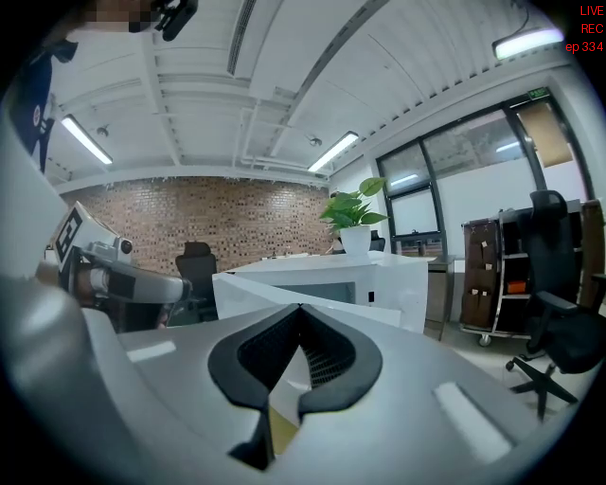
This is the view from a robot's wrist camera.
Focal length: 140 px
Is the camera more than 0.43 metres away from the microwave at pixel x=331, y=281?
No.
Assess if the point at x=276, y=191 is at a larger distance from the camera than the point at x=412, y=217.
Yes.
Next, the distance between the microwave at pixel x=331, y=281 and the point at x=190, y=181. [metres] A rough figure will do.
3.2
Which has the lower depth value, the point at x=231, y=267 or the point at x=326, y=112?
point at x=326, y=112
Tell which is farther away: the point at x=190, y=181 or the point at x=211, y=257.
point at x=190, y=181
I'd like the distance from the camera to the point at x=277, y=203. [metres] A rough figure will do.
3.1
